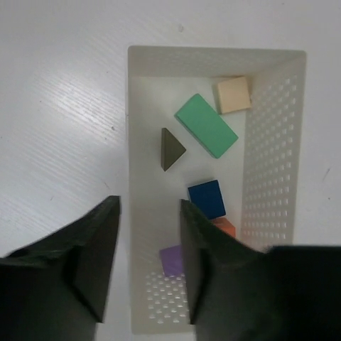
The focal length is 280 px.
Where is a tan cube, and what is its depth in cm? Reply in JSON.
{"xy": [233, 94], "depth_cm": 27.0}
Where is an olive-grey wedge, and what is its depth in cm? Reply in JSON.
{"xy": [171, 148], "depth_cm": 26.1}
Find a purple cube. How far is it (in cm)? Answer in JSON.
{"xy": [172, 258], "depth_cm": 27.8}
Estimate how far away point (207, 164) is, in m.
0.282
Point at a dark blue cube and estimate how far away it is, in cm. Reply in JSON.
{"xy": [207, 199], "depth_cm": 26.7}
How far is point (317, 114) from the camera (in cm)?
28.7
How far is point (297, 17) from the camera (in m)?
0.271
